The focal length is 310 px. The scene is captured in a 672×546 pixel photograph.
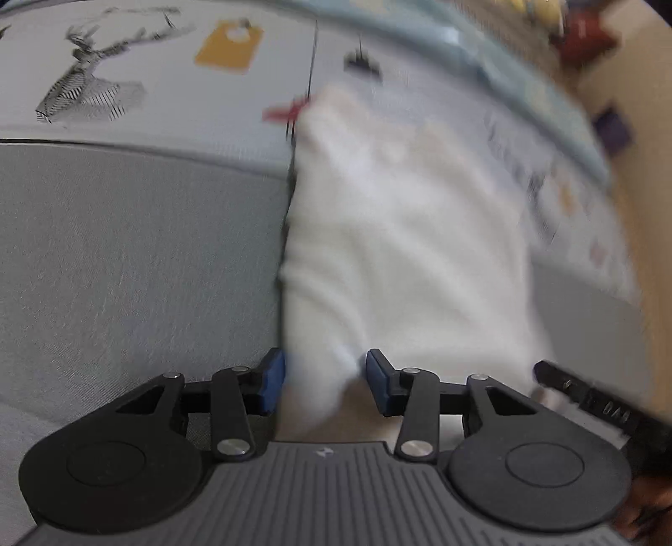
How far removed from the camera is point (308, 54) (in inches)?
11.61

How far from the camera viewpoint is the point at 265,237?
20.2 cm

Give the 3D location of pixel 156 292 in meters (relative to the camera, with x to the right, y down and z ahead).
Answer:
(-0.100, 0.007, 0.163)

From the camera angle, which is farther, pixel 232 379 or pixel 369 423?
pixel 369 423

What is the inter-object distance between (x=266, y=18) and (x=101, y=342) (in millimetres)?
413

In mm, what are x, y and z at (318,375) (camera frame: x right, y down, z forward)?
(-5, 47, 153)

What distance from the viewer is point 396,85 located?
0.34 meters

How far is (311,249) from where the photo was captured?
17.1 cm

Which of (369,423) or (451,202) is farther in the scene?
(451,202)

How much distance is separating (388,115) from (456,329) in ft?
0.80

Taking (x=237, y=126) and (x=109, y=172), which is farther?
(x=237, y=126)

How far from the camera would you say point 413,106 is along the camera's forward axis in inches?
13.09

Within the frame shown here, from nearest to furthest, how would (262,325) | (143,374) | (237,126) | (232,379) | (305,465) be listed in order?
(305,465)
(232,379)
(143,374)
(262,325)
(237,126)

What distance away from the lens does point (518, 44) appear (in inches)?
33.60

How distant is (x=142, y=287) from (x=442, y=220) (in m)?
0.20

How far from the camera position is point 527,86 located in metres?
0.59

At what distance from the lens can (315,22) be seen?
0.33 m

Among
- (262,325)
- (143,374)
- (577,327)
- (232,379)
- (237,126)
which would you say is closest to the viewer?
(232,379)

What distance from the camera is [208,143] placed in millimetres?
209

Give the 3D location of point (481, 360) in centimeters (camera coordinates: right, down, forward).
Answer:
(10.2, 5.3, 18.6)

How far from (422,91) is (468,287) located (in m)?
0.31

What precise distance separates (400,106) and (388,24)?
0.25m

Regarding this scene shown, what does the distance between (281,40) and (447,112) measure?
0.24 meters
